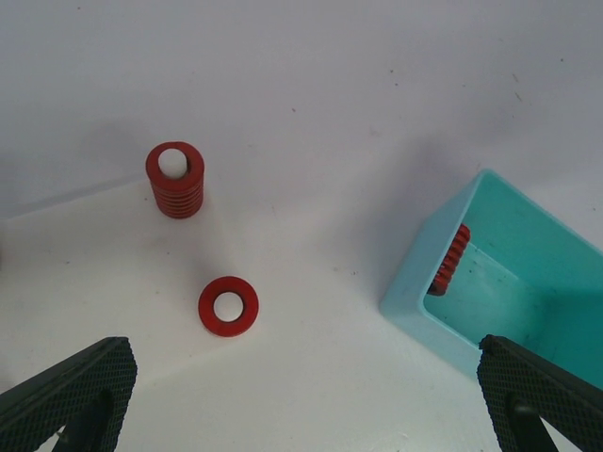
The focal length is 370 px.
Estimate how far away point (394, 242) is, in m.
0.282
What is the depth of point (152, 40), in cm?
27.8
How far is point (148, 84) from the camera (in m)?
0.268
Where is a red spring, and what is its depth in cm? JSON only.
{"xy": [179, 197], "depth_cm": 19.8}
